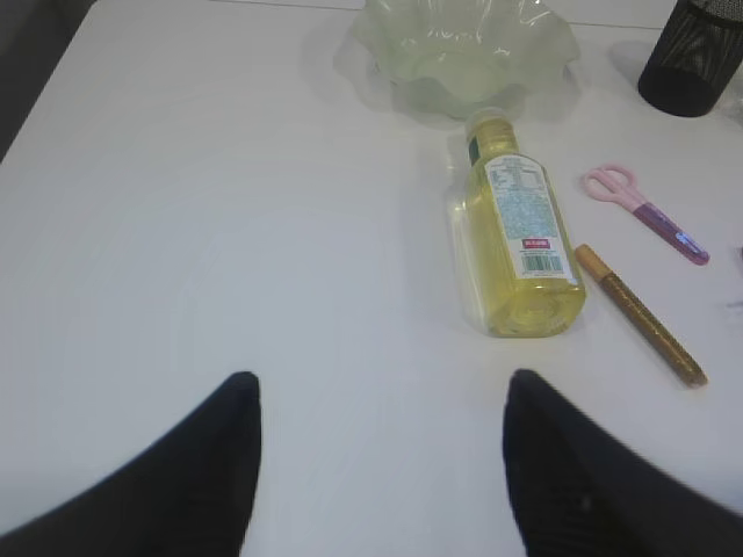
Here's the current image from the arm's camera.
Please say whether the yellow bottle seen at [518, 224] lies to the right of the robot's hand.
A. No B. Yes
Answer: B. Yes
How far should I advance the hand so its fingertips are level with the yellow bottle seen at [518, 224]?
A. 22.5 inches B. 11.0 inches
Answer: B. 11.0 inches
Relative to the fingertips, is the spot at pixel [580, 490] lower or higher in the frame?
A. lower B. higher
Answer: A. lower
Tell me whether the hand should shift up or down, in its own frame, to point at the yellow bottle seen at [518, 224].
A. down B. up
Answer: A. down
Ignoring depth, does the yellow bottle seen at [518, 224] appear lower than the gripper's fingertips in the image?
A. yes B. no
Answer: B. no
